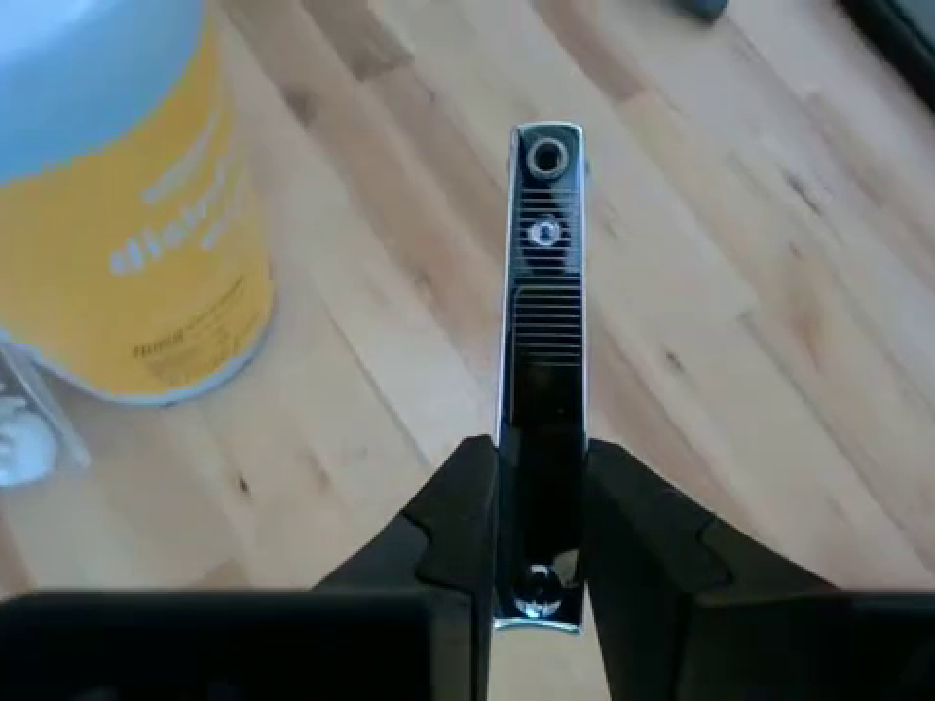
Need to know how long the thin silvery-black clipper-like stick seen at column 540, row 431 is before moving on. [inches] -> around 3.3 in
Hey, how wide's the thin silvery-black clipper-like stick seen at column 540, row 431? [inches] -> That'd be about 0.5 in.
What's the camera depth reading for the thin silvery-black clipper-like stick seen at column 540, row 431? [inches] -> Around 4.0 in.
